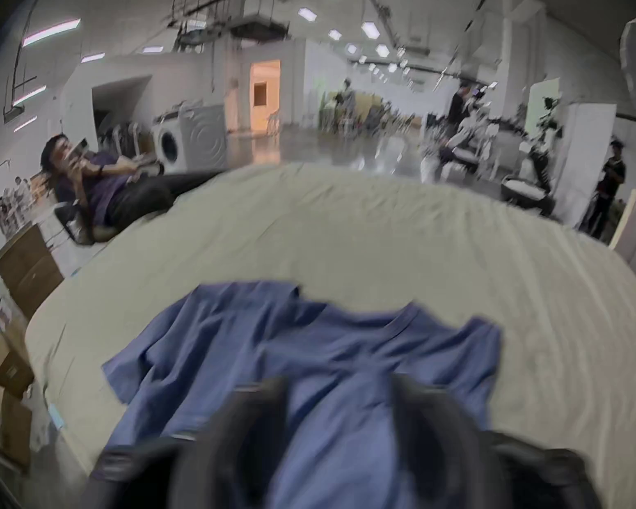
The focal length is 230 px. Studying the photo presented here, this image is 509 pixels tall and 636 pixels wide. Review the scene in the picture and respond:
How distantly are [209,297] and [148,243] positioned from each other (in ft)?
1.044

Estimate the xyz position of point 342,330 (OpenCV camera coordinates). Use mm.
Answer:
(29, 96, 283)

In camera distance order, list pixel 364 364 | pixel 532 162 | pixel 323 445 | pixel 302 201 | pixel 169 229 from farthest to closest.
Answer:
pixel 532 162, pixel 302 201, pixel 169 229, pixel 364 364, pixel 323 445

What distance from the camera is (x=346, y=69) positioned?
5405 millimetres

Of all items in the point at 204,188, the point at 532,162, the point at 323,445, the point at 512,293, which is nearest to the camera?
the point at 323,445

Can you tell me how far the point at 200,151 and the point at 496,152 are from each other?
4.407 meters

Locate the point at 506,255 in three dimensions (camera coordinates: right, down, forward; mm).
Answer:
(450, -7, 438)

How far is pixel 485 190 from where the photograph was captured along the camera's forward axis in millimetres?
2607

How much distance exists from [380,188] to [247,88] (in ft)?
23.876

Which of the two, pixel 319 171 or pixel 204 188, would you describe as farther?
pixel 319 171

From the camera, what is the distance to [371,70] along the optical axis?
5217 millimetres

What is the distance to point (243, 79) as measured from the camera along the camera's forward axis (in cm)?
562.0

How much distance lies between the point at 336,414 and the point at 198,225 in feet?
1.716

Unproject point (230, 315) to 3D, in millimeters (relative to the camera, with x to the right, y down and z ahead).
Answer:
(-116, 77, 287)

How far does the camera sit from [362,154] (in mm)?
3869

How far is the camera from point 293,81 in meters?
5.495

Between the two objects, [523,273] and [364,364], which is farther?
[523,273]

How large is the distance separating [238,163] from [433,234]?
359.6cm

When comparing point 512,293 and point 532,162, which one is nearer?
point 512,293

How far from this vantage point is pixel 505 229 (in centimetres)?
55.7

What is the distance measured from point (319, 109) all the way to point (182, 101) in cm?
399.6

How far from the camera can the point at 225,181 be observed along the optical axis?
32.53 inches

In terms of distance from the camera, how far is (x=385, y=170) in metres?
3.080
